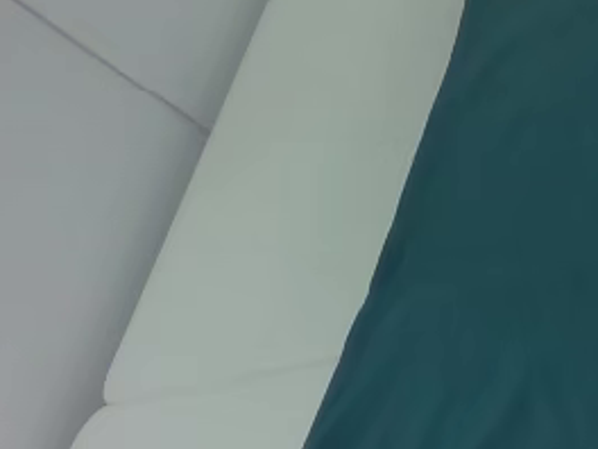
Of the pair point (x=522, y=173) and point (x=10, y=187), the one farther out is point (x=10, y=187).
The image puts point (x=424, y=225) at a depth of 66.6 centimetres.
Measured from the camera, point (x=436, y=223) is 65.9 centimetres away.
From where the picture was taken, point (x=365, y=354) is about 64.6 centimetres away.
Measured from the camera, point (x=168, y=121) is 97.1 centimetres away.
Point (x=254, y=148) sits 89.4 centimetres from the camera.
